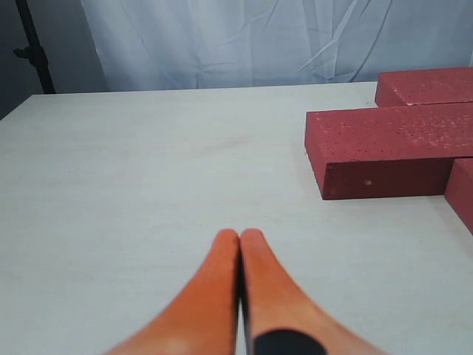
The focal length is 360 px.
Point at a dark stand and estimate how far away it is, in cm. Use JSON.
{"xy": [33, 44], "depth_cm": 66.7}
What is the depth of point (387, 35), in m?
0.662
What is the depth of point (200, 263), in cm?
33.5
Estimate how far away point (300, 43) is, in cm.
66.7
